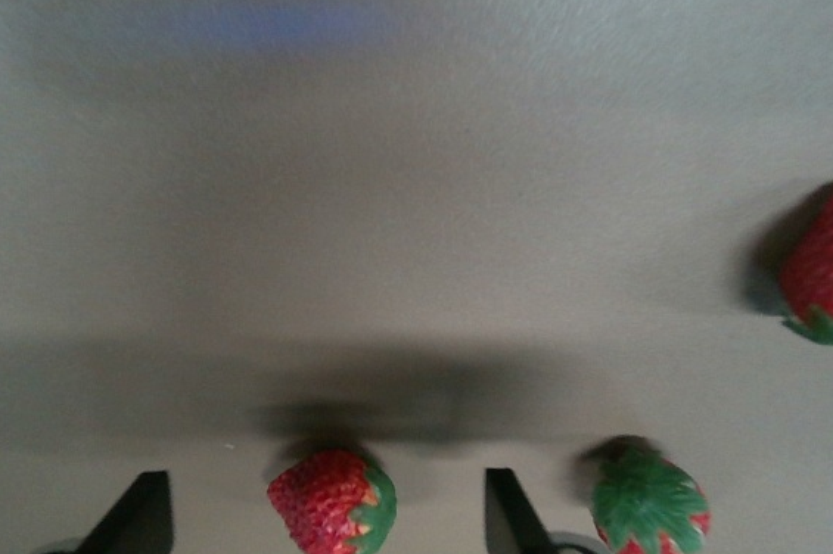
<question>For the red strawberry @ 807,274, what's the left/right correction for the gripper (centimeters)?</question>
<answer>11 cm right</answer>
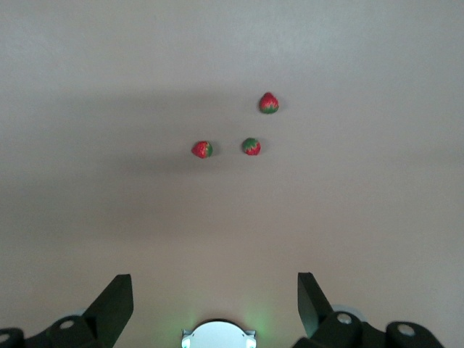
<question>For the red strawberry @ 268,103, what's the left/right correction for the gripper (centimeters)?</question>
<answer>7 cm right</answer>
